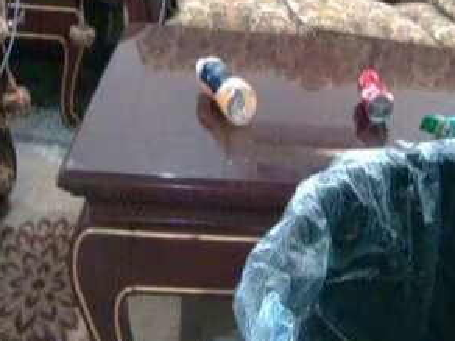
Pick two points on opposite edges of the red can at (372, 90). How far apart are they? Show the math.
Real span ≈ 11.9 cm
Opposite edges: (363, 72), (386, 120)
Span in pixels = √((386 - 363)² + (120 - 72)²) = 53 px
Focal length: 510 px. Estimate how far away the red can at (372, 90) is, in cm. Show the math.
Distance = focal length · real span / span in pixels = 510 · 11.9 / 53 = 114.5 cm
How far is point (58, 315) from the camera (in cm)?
137.4
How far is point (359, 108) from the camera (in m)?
1.16
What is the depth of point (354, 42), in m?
1.58
